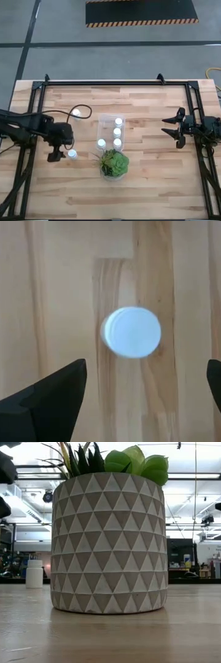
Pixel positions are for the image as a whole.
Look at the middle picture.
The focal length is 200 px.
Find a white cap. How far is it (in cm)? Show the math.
Location: (131, 331)
Edge pixels: (130, 306), (130, 358)
Size in the image = 358 - 306 = 52 px
True size ≈ 3.7 cm
Depth = focal length · true size / size in the image = 200 · 3.7 / 52 = 14.2 cm
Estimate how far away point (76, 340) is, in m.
0.208
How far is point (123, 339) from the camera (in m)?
0.142
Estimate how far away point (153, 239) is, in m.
0.221
